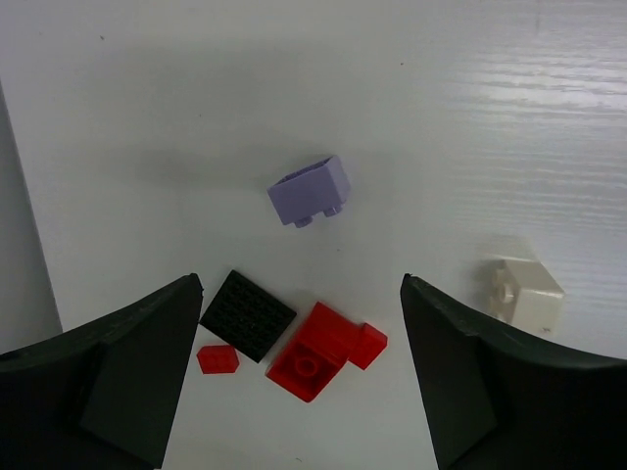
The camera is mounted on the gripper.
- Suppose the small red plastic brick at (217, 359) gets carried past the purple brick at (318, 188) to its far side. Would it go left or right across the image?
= right
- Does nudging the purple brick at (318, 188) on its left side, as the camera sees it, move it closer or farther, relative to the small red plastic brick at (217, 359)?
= farther
